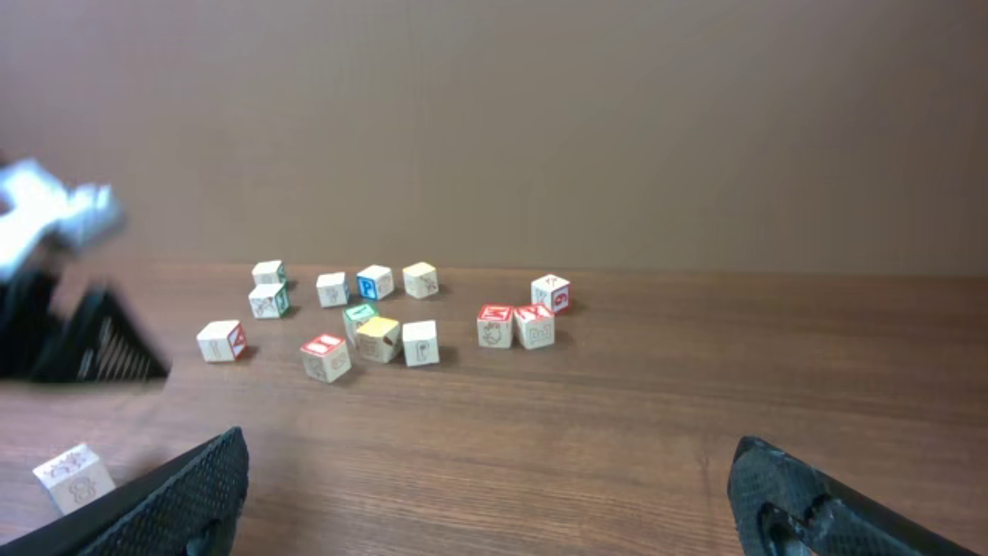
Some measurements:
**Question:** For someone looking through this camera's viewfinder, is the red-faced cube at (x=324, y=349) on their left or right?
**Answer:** left

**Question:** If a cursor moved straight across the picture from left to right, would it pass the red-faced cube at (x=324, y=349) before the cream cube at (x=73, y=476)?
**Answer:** no

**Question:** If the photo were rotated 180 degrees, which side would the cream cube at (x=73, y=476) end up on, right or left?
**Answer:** right

